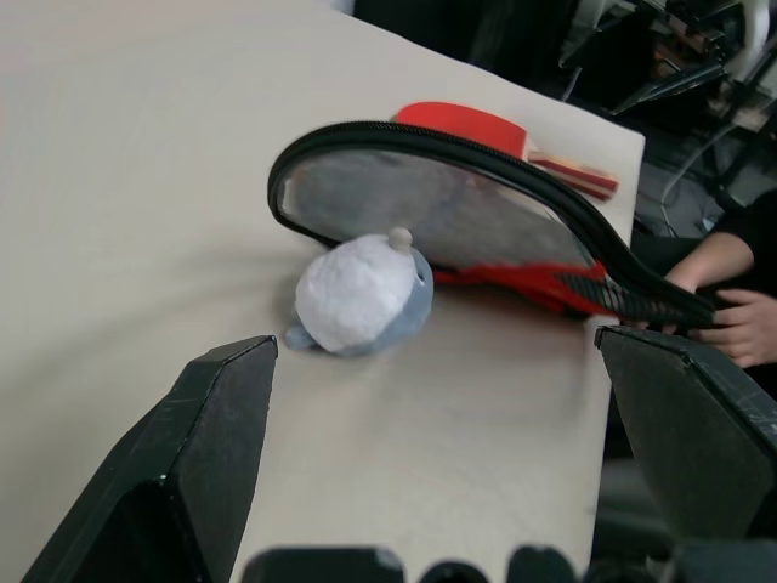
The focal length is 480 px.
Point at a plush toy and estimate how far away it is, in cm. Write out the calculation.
Pixel: (366, 292)
Edge pixels: (337, 248), (375, 352)
Apparent span = √((375 - 337)² + (352 - 248)²) = 111 px
True span ≈ 5.7 cm
Depth = focal length · true span / apparent span = 480 · 5.7 / 111 = 24.6 cm
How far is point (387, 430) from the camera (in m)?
0.244
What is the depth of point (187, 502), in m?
0.062
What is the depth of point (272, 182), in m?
0.214
